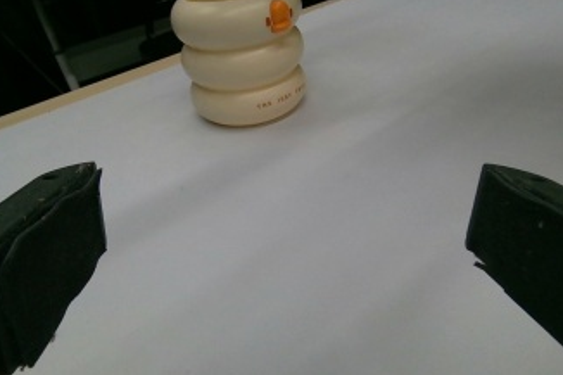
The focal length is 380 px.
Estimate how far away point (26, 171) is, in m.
0.306
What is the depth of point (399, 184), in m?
0.236
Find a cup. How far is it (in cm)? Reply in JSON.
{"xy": [235, 16], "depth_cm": 25.9}
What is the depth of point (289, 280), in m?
0.189
